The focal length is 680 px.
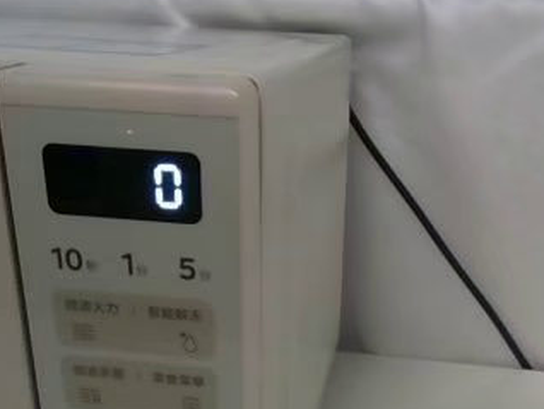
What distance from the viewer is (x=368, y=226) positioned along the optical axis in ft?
1.69

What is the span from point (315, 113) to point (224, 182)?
0.12 m

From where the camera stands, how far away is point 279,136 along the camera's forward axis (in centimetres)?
25.0

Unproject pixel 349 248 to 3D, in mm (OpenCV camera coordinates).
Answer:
(61, 35, 526)

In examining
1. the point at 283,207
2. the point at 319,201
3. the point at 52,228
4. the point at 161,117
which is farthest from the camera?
the point at 319,201

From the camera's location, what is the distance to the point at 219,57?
277 mm

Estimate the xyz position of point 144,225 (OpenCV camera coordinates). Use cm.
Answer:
(-4.1, 0.7, 22.8)

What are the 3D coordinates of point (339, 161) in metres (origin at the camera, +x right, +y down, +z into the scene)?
(0.045, -0.028, 0.440)

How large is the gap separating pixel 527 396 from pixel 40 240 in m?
0.39

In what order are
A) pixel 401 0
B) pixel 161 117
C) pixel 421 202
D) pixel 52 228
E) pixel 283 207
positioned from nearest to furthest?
pixel 161 117 → pixel 52 228 → pixel 283 207 → pixel 401 0 → pixel 421 202

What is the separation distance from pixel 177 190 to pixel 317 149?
0.13m

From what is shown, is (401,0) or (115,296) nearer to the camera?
(115,296)

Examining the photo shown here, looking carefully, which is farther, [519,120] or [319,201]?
[519,120]

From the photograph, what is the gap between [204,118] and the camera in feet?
0.70

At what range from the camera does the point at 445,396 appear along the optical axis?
491 millimetres

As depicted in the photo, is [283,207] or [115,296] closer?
[115,296]

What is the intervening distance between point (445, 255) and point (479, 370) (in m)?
0.10

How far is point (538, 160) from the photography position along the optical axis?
467mm

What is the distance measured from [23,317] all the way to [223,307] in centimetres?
7.5

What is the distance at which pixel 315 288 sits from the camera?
0.38 meters

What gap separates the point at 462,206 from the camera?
0.49 meters

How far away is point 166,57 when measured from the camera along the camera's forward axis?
272mm

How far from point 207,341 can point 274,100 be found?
0.09 m
